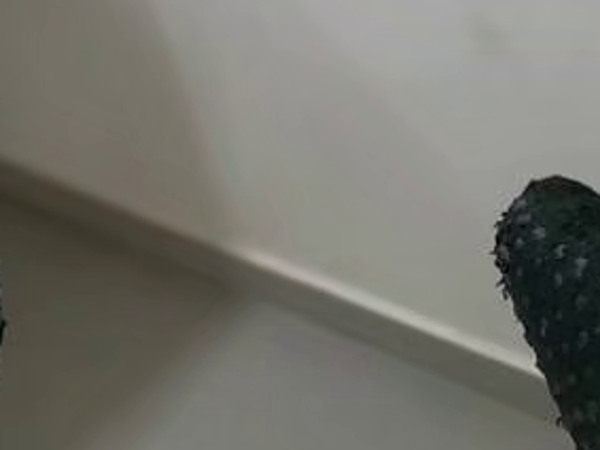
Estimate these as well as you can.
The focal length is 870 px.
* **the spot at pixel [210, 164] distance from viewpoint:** 90.7 centimetres
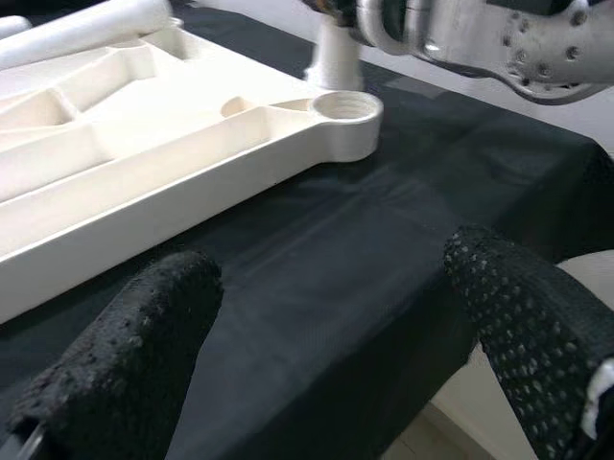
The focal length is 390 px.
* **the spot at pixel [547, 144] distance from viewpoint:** 31.4 centimetres
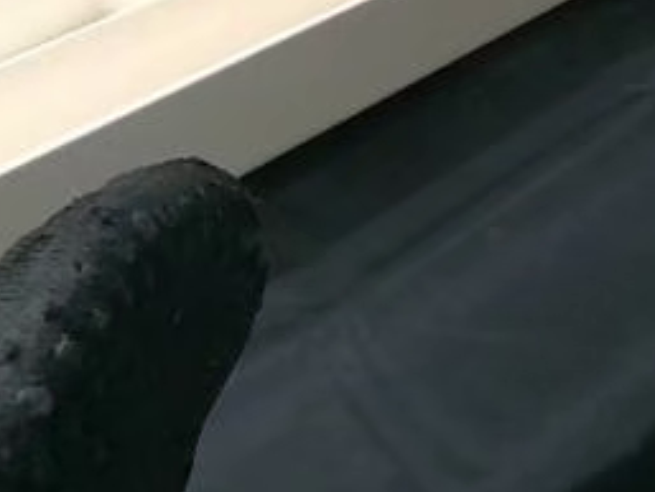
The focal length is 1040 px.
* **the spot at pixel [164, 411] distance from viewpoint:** 8.3 centimetres
